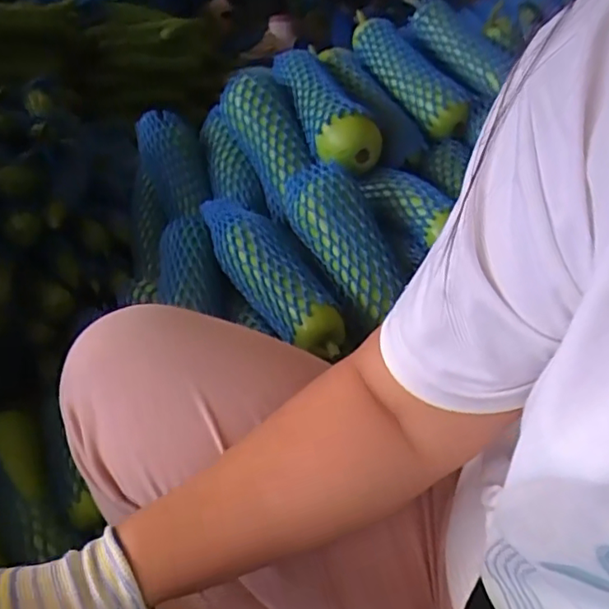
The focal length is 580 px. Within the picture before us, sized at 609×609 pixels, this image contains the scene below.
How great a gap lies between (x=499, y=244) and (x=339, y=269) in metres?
0.374

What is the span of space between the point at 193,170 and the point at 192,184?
0.77 inches

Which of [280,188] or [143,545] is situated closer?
[143,545]

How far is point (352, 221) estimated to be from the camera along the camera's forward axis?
627 mm

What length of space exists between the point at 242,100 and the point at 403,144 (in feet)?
0.691

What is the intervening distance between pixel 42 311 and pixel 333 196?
1.267 feet

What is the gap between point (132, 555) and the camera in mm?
303

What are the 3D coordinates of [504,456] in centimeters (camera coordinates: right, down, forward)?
(12.4, 9.4, 36.0)

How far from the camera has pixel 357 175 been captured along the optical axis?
71.3 centimetres

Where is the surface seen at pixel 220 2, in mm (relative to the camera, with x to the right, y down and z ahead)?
(-256, -916, 1764)

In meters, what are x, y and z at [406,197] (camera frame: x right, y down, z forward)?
(0.118, -0.122, 0.667)

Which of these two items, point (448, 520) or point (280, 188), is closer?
point (448, 520)

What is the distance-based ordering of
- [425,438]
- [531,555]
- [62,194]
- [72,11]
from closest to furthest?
1. [531,555]
2. [425,438]
3. [62,194]
4. [72,11]

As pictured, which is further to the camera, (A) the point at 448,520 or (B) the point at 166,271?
(B) the point at 166,271

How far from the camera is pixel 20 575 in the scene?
0.294 metres

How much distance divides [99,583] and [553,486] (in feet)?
0.743

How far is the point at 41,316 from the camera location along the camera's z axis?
715 millimetres

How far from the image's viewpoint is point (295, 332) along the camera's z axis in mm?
583

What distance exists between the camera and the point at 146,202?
0.811m

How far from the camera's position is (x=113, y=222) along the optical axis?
83.2 cm

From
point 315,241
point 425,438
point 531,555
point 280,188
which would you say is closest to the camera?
point 531,555

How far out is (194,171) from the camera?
2.558 ft

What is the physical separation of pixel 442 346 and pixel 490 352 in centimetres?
2.3
